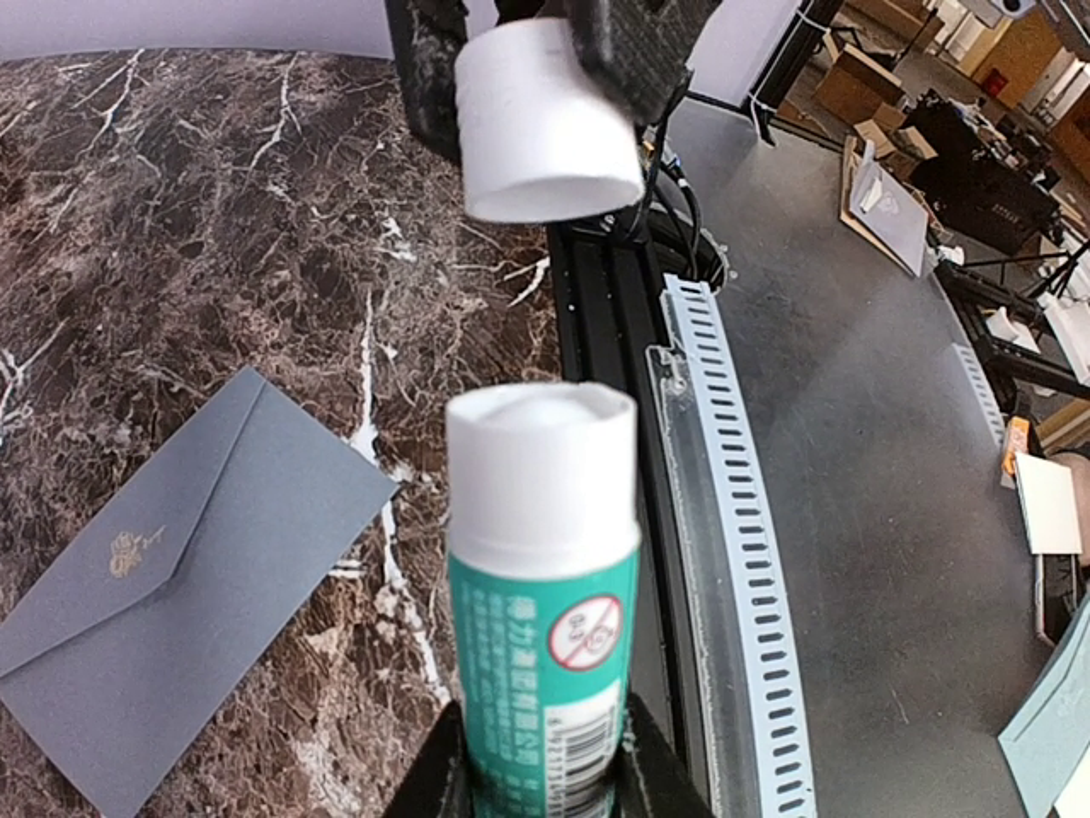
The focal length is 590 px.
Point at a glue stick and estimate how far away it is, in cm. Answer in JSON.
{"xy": [542, 535], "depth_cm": 5.8}
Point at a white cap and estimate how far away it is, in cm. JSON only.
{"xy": [542, 452], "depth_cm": 5.7}
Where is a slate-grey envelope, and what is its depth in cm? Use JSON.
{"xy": [145, 622], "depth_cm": 21.2}
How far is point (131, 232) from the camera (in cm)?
31.5
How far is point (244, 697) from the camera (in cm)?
21.4
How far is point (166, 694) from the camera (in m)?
0.201
